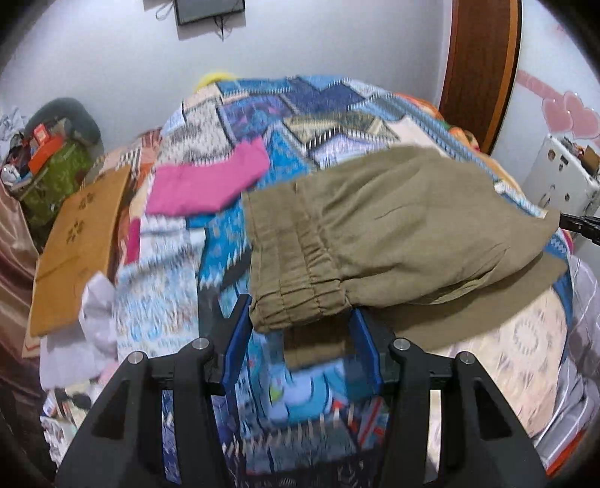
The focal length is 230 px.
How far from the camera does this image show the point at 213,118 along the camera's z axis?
562 mm

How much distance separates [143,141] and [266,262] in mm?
956

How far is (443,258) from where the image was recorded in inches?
4.75

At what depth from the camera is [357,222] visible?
0.141m

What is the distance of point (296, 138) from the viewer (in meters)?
0.397

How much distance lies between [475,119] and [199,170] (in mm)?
2405

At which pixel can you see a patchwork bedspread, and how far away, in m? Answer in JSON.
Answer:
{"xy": [210, 258], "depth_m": 0.304}

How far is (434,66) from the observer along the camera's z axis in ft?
4.970

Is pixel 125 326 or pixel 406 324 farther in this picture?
pixel 125 326

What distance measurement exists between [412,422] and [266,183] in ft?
1.109

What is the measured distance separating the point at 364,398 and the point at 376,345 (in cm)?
6.7

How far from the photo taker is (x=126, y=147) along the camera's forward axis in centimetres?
70.9

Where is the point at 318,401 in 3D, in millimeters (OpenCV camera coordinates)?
(12, 101, 121)

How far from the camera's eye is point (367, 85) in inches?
23.26

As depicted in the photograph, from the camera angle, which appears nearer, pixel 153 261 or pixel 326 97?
pixel 153 261

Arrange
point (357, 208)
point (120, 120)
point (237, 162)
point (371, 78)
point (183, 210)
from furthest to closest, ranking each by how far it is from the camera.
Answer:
point (371, 78) → point (120, 120) → point (237, 162) → point (183, 210) → point (357, 208)

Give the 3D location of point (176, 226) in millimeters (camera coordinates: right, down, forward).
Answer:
(-206, -27, 346)

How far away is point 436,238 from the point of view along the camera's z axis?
0.129m
